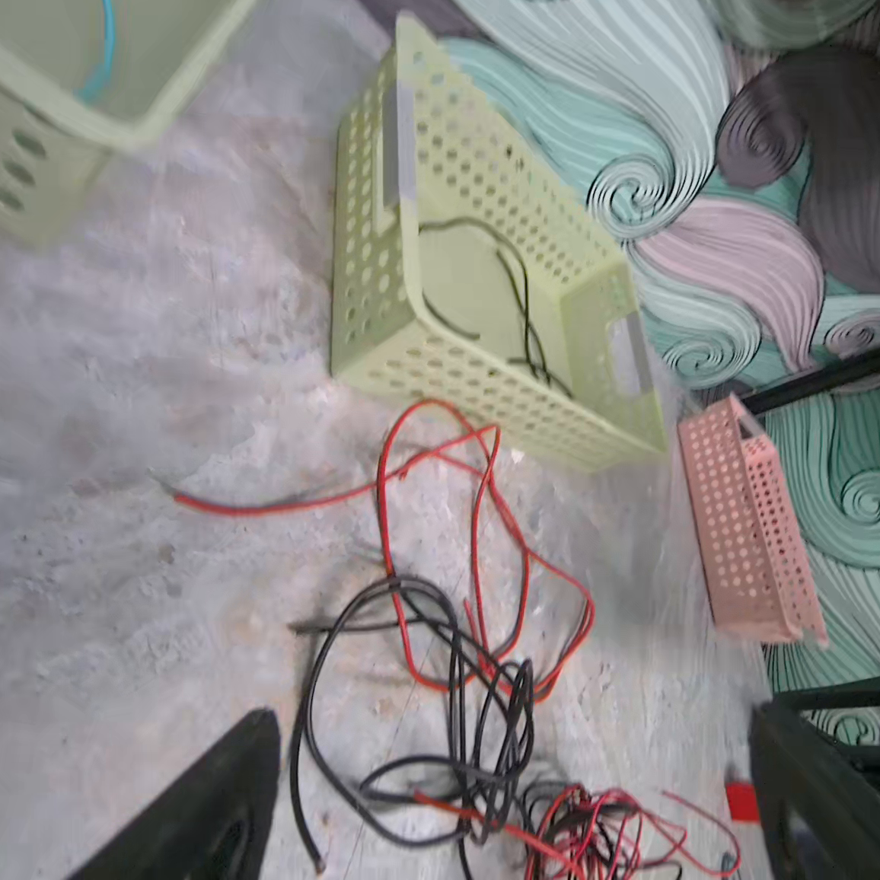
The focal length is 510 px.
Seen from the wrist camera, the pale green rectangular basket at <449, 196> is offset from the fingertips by 5.2 cm left.
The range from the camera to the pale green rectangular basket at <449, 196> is 41.9 cm.
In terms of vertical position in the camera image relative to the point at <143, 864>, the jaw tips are further up.
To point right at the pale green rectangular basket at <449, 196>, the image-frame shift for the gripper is up.
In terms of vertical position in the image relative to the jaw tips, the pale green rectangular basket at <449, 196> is further up.
